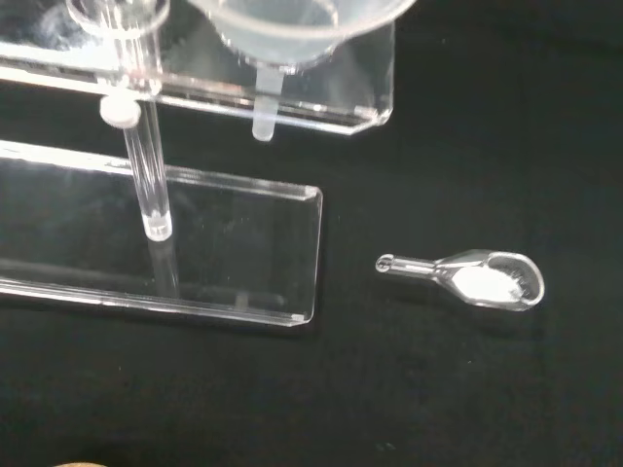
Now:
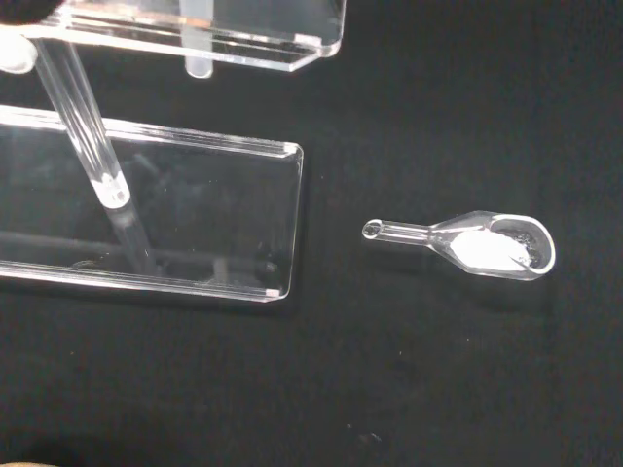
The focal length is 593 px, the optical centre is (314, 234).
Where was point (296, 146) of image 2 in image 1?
[316, 189]
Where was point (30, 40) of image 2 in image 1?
[136, 102]
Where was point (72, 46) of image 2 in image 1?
[155, 106]
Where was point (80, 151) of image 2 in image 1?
[140, 191]
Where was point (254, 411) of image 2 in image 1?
[282, 422]
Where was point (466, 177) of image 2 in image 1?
[464, 219]
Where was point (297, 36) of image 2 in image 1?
[356, 107]
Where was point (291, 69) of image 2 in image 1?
[349, 133]
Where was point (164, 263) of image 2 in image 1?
[200, 289]
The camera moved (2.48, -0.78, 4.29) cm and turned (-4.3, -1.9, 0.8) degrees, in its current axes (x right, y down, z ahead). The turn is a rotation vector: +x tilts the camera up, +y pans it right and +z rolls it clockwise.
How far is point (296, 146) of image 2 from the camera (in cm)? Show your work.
In image 1: (316, 189)
Lens distortion: small
Corrected for the turn = (316, 189) rotated by (4.3, 1.9, -0.8) degrees = (335, 144)
Shift in x = 335 - 296 = 39 px
Pixels from centre = 335 - 314 = 21 px
Depth = (focal length · move right - pixels from centre · move ahead) / shift = (593 · 2.48 - 21 · 4.29) / 39 = (1470.64 - 90.09) / 39 = 1380.55 / 39 = 35.4 cm
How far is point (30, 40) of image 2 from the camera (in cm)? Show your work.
In image 1: (136, 102)
Lens distortion: small
Corrected for the turn = (136, 102) rotated by (4.3, 1.9, -0.8) degrees = (152, 58)
Shift in x = 152 - 30 = 122 px
Pixels from centre = 152 - 314 = -162 px
Depth = (focal length · move right - pixels from centre · move ahead) / shift = (593 · 2.48 - (-162) · 4.29) / 122 = (1470.64 - (-694.98)) / 122 = 2165.62 / 122 = 17.8 cm
